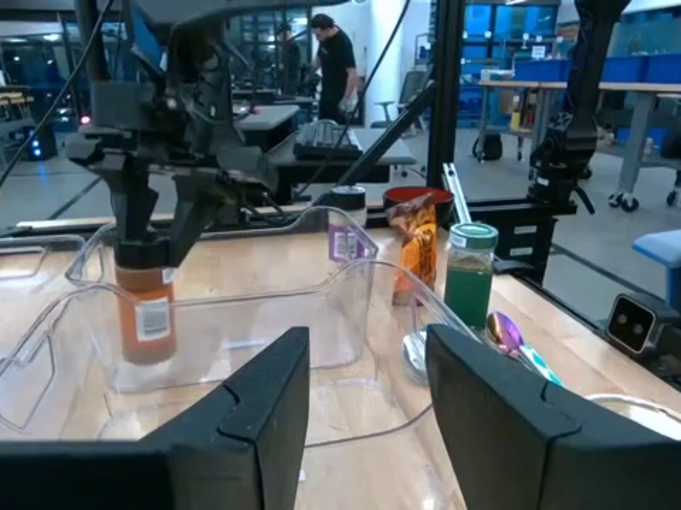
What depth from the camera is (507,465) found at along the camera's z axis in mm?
69

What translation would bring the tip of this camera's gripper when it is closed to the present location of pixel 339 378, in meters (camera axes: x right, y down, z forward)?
(-0.007, 0.090, 0.296)

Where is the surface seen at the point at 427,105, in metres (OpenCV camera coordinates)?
(0.142, -0.244, 0.757)

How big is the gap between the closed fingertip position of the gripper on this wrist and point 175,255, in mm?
296

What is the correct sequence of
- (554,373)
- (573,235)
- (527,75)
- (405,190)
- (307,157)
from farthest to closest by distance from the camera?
(527,75) > (573,235) > (307,157) > (405,190) > (554,373)

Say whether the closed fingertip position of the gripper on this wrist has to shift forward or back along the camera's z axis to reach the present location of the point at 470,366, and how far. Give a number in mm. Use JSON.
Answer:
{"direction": "back", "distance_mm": 28}

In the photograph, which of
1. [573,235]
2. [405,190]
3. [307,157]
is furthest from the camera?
[573,235]

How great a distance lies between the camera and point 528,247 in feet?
2.860

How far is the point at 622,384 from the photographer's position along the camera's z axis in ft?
1.309

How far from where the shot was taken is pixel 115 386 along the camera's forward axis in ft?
1.273

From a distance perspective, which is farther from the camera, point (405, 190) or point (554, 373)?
point (405, 190)

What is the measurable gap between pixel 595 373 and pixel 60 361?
0.495m

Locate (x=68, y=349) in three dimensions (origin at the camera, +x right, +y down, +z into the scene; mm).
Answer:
(-273, 95, 446)

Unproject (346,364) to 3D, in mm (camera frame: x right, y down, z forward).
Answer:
(6, 103, 428)

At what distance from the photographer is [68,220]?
2.576 ft

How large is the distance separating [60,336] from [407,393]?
36.1 centimetres

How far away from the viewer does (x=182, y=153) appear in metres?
0.361

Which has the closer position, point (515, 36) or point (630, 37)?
point (630, 37)

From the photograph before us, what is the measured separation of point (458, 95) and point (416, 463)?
2.022ft

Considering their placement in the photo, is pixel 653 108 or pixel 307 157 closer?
pixel 307 157

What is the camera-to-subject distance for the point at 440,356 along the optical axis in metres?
0.095

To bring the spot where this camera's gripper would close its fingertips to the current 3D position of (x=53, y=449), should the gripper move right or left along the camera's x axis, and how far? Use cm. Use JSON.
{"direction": "left", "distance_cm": 2.8}

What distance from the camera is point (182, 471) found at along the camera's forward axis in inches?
1.41

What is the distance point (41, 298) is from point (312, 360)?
0.372 m

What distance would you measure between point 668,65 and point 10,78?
5.219m

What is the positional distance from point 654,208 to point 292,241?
143.91 inches

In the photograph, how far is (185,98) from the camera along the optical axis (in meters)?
0.351
